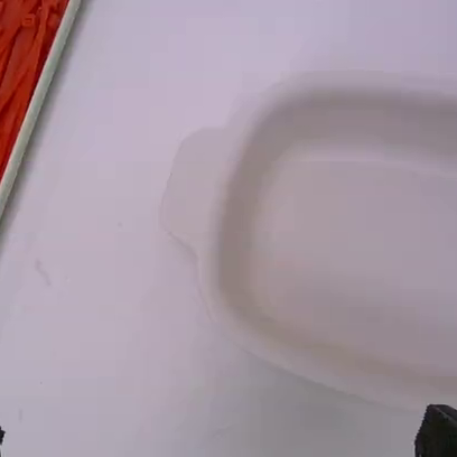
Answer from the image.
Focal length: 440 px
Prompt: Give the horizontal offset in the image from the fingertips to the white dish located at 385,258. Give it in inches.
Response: 3.6 in to the right

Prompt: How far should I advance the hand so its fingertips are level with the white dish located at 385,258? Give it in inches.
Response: 5.6 in

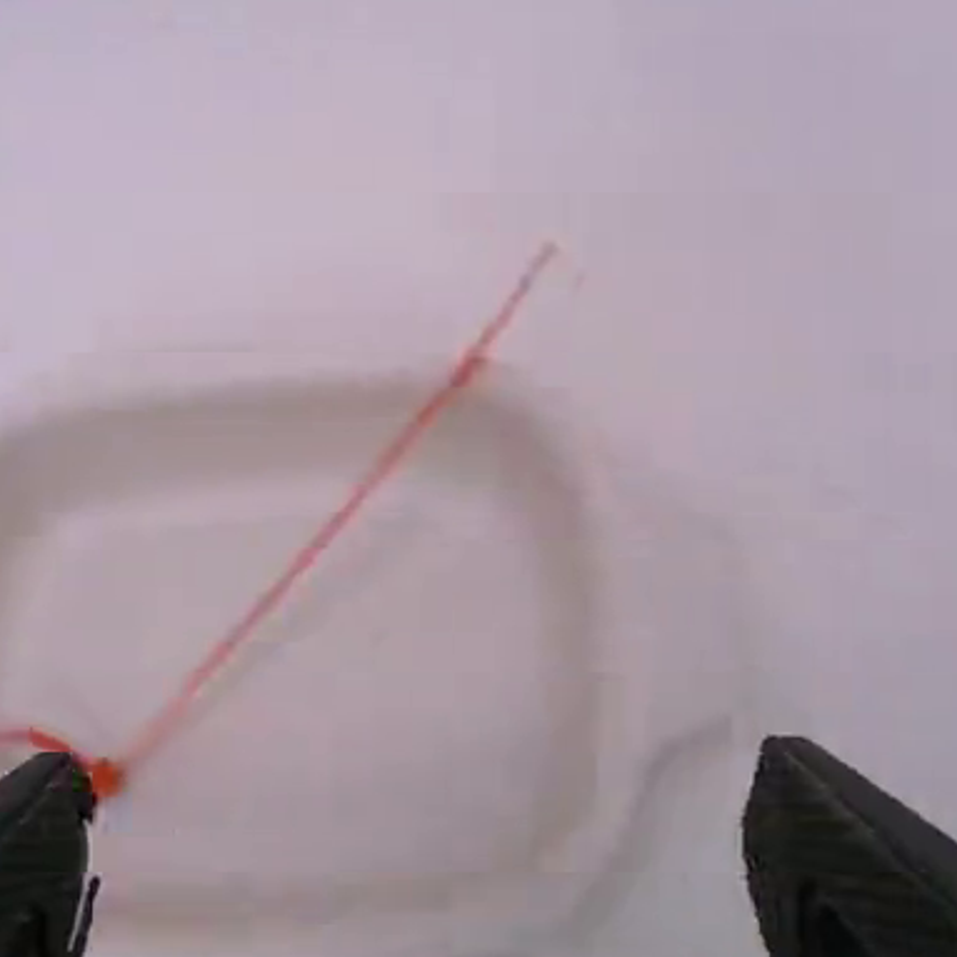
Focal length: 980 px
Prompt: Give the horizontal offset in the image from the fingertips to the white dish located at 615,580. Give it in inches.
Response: 1.8 in to the right

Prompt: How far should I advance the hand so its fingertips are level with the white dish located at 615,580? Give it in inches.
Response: 4.8 in

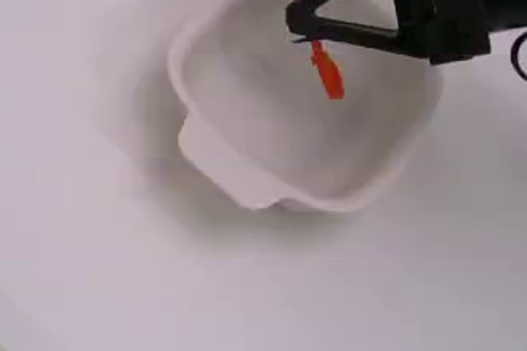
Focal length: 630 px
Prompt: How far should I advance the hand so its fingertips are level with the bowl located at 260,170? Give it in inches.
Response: 7.7 in

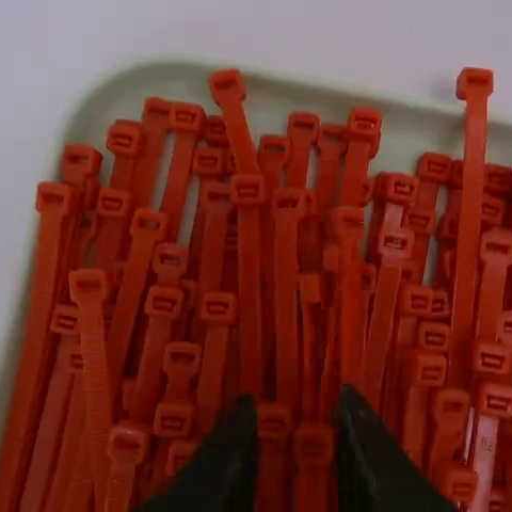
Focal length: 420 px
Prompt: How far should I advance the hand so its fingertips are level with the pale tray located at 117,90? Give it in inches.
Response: 2.5 in

